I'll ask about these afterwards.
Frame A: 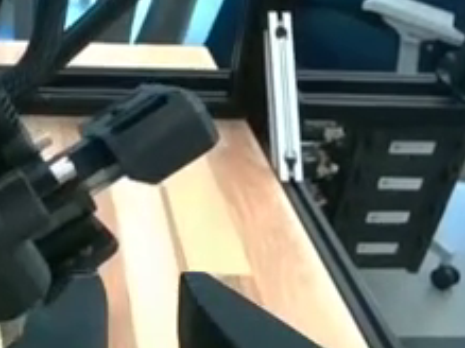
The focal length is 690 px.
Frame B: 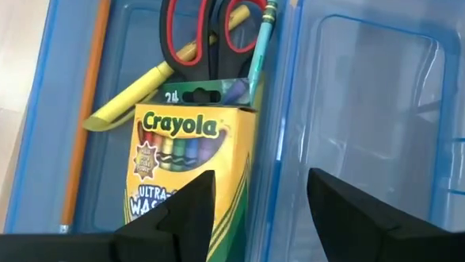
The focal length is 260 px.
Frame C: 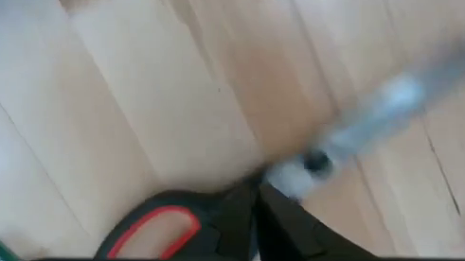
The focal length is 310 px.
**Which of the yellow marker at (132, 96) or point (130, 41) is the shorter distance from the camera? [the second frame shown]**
The yellow marker at (132, 96) is closer to the camera.

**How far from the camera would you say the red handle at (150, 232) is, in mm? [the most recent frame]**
It's 139 mm away.

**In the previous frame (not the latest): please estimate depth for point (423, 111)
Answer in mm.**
Approximately 186 mm.

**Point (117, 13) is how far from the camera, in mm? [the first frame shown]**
I'd estimate 623 mm.

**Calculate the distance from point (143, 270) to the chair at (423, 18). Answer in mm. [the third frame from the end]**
The distance is about 1173 mm.

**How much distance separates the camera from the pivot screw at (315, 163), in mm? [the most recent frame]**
The pivot screw at (315, 163) sits about 134 mm away.

